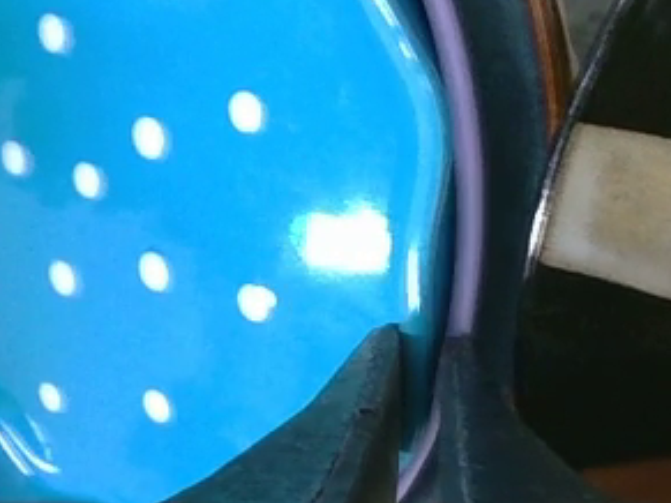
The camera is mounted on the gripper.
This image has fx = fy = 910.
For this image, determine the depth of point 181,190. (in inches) The depth is 7.4in.
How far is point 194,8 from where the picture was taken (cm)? Its depth is about 17.3cm.
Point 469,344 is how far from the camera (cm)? I'd say 13.4cm.
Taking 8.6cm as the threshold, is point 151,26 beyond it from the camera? yes
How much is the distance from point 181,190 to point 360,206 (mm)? roughly 45mm
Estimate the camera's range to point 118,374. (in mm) Estimated at 213mm.
